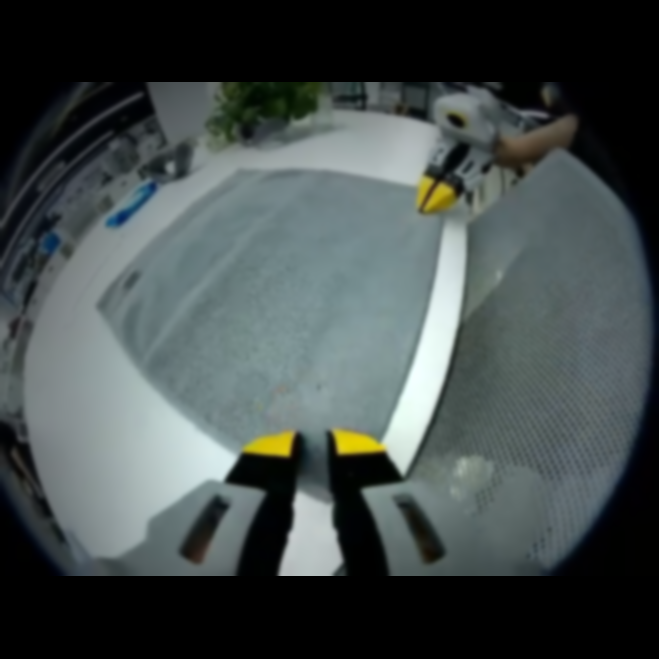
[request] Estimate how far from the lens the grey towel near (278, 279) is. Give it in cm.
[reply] 17.9cm.
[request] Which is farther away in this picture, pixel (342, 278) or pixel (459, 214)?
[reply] Pixel (459, 214).
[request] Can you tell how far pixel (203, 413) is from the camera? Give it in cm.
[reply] 13.1cm.
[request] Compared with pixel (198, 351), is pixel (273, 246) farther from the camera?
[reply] Yep.
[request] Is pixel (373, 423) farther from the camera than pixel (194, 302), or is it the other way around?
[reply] Pixel (194, 302).
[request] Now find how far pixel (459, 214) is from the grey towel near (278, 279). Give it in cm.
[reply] 26.1cm.
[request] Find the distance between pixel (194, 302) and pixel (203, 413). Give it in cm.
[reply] 10.1cm.
